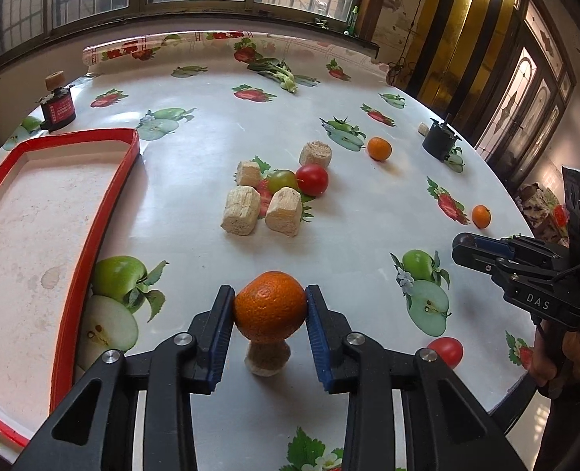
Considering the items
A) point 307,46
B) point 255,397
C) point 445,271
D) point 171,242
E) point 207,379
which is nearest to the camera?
point 207,379

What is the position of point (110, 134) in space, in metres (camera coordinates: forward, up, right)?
(0.202, 0.111, -0.194)

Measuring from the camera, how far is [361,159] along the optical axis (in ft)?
1.031

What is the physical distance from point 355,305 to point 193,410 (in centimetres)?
13.5

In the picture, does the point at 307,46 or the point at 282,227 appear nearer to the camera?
the point at 282,227

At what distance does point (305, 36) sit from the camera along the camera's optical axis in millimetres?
1023

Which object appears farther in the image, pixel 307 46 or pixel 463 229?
pixel 307 46

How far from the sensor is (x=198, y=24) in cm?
85.7

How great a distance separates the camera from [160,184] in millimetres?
207

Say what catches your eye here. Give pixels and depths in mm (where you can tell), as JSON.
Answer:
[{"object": "red-rimmed tray", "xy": [120, 174], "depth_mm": 173}, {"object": "beige bread chunk", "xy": [267, 360], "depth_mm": 118}, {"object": "green tomato", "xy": [283, 180], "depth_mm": 219}, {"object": "red tomato", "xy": [312, 180], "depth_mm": 227}, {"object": "red jar", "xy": [58, 108]}]

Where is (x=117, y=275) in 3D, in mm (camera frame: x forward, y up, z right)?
(146, -31, -124)

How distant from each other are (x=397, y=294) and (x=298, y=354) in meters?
0.103

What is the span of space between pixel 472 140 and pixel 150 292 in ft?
6.144

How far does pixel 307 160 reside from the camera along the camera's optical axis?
0.255 meters

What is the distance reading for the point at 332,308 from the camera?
175 millimetres

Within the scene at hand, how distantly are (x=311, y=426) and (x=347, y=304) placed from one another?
94mm

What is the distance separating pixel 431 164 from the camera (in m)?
0.383

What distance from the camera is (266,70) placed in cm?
46.7
